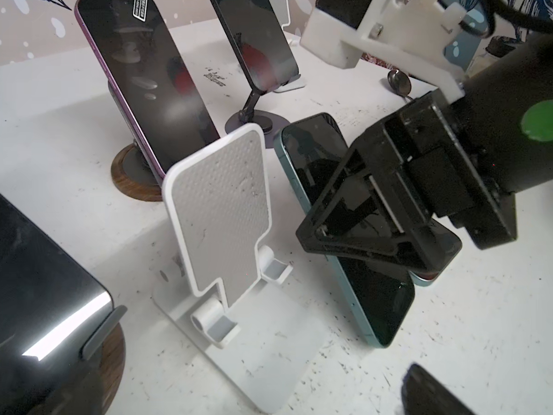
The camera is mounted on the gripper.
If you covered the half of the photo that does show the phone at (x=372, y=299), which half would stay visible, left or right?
Left
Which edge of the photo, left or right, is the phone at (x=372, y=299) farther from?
Left
